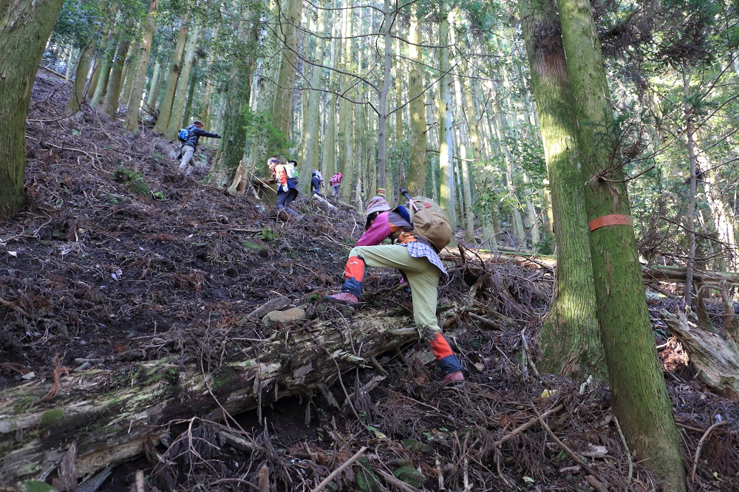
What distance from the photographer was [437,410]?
11.6 ft

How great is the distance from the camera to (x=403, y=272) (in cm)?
431

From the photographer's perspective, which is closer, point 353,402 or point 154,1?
point 353,402

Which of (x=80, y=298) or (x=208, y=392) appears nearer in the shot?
(x=208, y=392)

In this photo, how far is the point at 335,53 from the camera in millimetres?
26234

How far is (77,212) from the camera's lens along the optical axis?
17.6 feet

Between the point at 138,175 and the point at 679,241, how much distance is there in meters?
7.92

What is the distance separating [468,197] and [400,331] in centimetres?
1400

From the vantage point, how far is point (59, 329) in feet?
10.2

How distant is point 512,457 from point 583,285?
1.93 metres

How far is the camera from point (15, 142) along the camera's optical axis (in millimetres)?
4531

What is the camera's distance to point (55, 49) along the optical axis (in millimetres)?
14586

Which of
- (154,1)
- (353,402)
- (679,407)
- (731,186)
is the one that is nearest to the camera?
(353,402)

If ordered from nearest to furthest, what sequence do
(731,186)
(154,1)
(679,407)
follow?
(679,407) → (731,186) → (154,1)

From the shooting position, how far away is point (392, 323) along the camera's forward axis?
13.3ft

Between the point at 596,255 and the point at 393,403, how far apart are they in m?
2.01

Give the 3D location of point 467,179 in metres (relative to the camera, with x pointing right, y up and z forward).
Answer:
(4.43, 3.03, 19.42)

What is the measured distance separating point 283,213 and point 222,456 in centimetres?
547

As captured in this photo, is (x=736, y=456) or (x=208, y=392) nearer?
(x=208, y=392)

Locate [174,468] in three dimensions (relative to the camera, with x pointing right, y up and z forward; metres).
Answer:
(-1.10, -1.25, 2.41)

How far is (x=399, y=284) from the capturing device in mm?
4684

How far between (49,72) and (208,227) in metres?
17.6

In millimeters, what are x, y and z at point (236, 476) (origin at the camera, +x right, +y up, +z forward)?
(-773, -1341, 2498)
